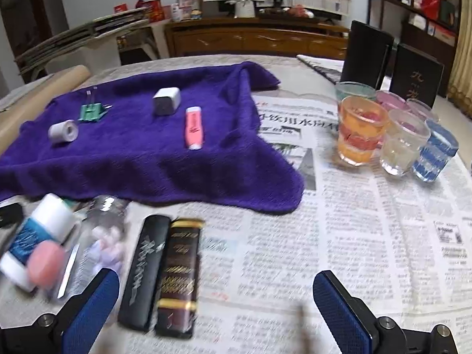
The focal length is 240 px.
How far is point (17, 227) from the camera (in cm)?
17.5
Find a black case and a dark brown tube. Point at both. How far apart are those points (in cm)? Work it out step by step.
Black case: pixel (135, 313), depth ≈ 12.0 cm
Dark brown tube: pixel (180, 270), depth ≈ 13.4 cm
Gap in the image plane ≈ 3.5 cm
Depth gap = 13.4 − 12.0 = 1.4 cm
Straight-line distance = √(gap in the image plane² + depth gap²) = √(3.5² + 1.4²) = 3.8 cm
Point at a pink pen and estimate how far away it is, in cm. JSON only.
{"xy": [192, 113], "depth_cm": 24.0}
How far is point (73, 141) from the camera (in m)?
0.263
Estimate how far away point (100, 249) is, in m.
0.134
